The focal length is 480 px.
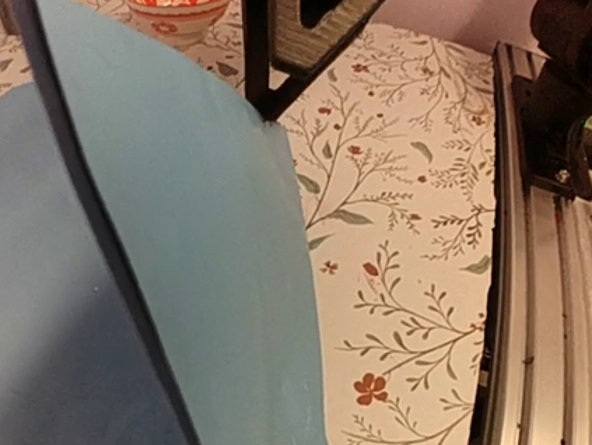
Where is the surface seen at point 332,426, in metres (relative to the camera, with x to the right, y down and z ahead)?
(0.019, 0.098, 0.216)

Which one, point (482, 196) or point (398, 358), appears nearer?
point (398, 358)

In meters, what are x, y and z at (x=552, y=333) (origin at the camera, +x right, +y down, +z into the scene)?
(0.162, 0.067, 0.266)

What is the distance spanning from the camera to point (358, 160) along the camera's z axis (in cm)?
36.2

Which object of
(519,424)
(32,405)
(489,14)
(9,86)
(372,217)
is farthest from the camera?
(489,14)

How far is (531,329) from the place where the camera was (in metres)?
0.267

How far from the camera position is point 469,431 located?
220 millimetres

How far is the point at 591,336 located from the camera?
264 mm

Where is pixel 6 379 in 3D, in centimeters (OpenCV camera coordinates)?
(-15.0, 8.0, 20.6)

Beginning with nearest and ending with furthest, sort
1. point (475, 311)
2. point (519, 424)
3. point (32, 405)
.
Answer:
1. point (32, 405)
2. point (519, 424)
3. point (475, 311)

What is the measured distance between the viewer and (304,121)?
38.9cm

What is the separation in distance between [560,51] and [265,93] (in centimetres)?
28.4

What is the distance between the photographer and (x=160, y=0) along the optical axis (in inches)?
19.06

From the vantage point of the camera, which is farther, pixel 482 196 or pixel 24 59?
pixel 24 59

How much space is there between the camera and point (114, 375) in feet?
0.728

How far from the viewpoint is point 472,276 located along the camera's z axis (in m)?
0.292

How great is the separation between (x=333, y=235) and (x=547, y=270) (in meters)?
0.155

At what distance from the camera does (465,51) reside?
1.778 ft

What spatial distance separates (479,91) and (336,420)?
0.386 meters

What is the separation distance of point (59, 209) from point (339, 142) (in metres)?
0.216

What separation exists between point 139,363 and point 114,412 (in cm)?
3.1

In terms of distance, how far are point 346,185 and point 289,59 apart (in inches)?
7.48

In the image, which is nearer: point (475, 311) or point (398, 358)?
point (398, 358)
